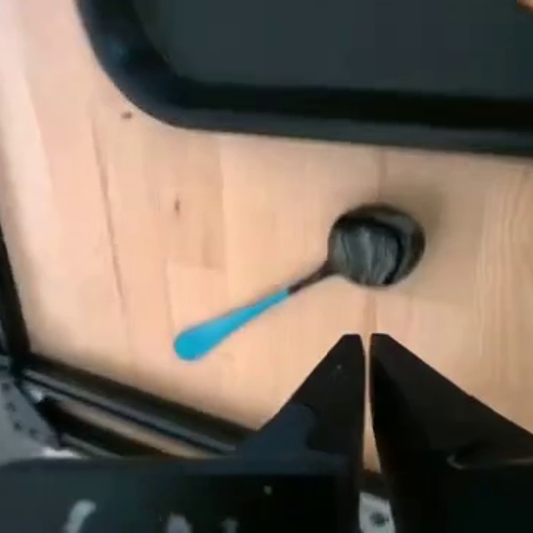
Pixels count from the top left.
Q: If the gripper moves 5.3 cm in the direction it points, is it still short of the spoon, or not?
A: yes
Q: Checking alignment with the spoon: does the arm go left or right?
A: right
